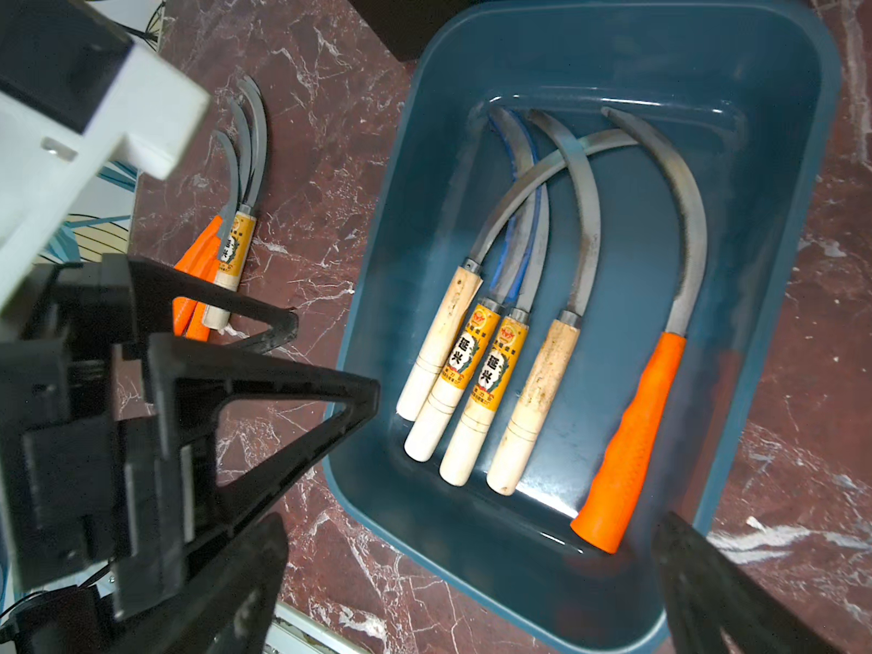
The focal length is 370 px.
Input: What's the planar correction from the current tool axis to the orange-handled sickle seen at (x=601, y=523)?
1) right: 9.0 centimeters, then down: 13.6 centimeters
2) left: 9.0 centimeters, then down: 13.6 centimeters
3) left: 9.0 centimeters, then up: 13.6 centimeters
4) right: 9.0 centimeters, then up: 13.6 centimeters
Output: 1
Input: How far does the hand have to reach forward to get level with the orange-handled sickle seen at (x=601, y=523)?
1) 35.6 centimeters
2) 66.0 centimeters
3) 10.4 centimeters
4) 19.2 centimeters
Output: 3
